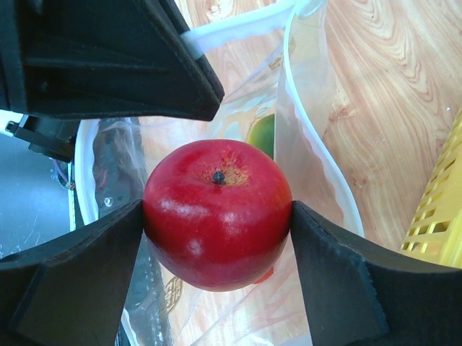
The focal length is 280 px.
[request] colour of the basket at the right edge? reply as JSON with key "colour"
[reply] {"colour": "yellow"}
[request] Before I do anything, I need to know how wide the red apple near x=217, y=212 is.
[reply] 0.070 m
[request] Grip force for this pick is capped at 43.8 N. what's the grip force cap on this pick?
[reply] The grip force is capped at 43.8 N.
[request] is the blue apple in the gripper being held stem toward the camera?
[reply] Stem faces the camera, but the apple's red.
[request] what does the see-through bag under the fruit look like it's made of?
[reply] It looks like clear plastic.
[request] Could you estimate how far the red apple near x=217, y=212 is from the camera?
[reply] About 0.117 m.
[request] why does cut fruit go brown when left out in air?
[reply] Enzymes in the damaged cells react with oxygen and form brown pigments.
